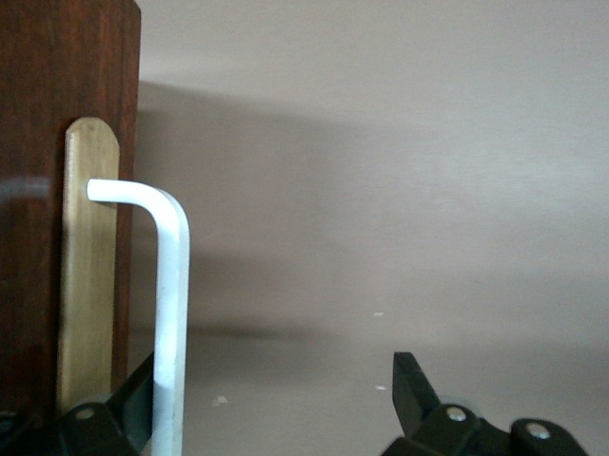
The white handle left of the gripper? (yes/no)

Yes

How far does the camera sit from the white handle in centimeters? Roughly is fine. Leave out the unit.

12

